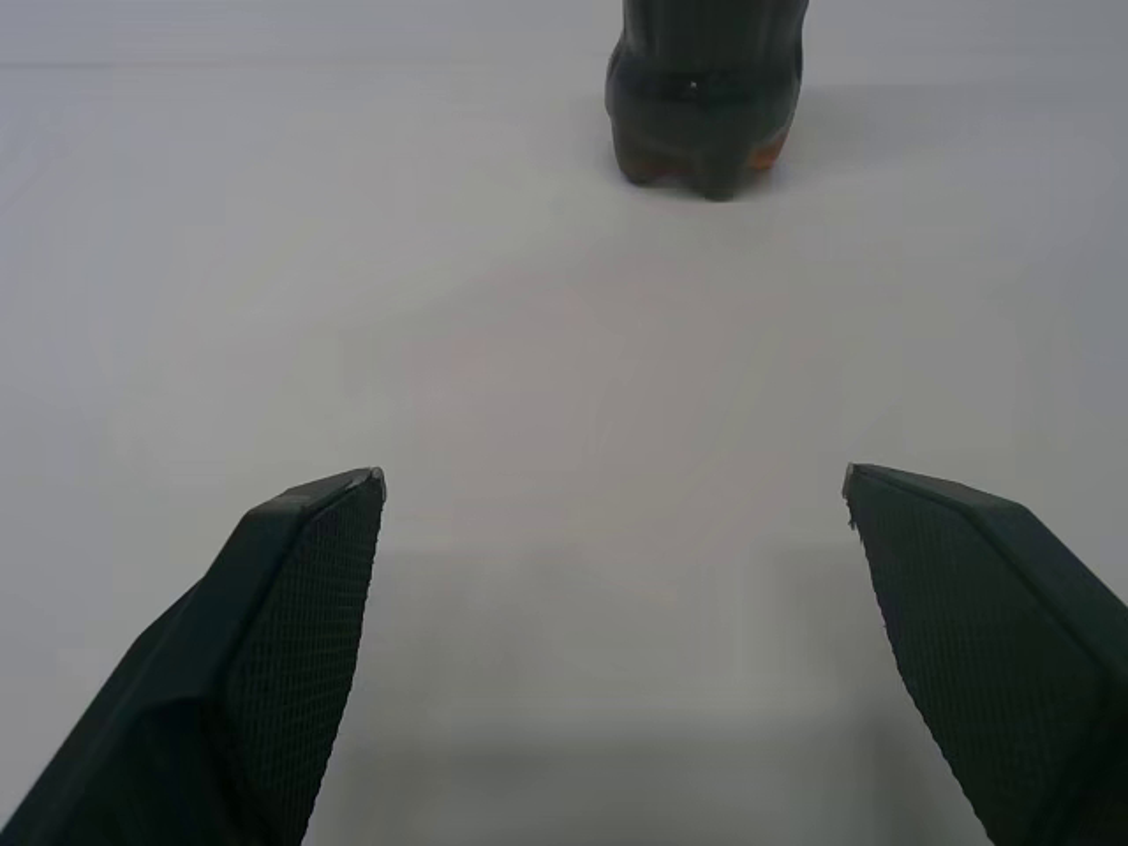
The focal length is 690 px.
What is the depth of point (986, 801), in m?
0.07
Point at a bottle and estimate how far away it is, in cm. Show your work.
Pixel: (702, 71)
Opposite edges: (607, 100), (797, 100)
Apparent size = 797 - 607 = 190 px
Actual size ≈ 5.5 cm
Distance from the camera = focal length * actual size / apparent size = 690 * 5.5 / 190 = 20.0 cm
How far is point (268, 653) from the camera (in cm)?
6.4
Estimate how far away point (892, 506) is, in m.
0.09
